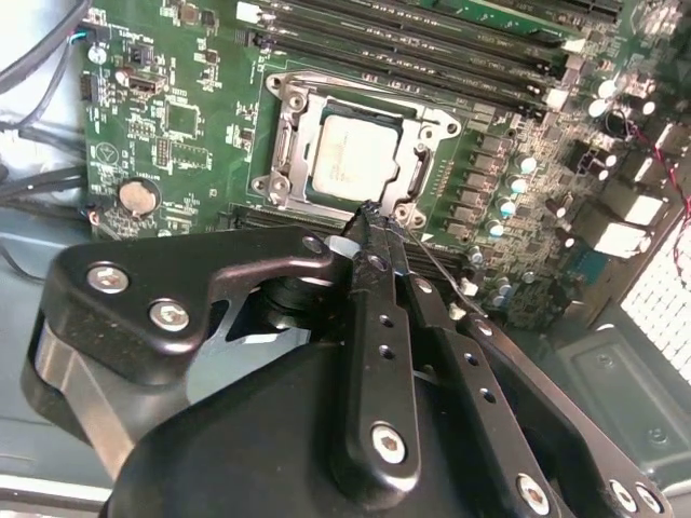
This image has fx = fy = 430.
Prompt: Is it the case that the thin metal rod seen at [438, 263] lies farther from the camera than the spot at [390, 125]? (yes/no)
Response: Yes

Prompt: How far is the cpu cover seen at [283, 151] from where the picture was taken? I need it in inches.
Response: Its depth is about 8.9 in.

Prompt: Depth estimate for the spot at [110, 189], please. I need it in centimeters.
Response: 24.5 cm from the camera.

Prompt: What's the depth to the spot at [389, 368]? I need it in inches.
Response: Around 3.0 in.

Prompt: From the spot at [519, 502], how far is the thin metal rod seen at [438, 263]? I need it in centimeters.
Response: Looks like 20.5 cm.

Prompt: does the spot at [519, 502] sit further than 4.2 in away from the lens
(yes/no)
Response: No

